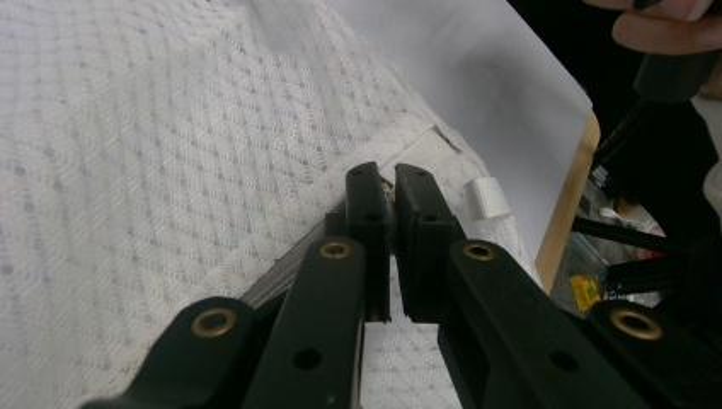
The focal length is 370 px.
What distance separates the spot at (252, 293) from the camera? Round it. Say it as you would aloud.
Four inches

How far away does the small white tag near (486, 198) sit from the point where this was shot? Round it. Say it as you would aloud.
Five inches

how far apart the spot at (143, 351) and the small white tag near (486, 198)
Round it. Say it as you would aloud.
Five inches

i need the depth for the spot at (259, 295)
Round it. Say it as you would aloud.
Four inches

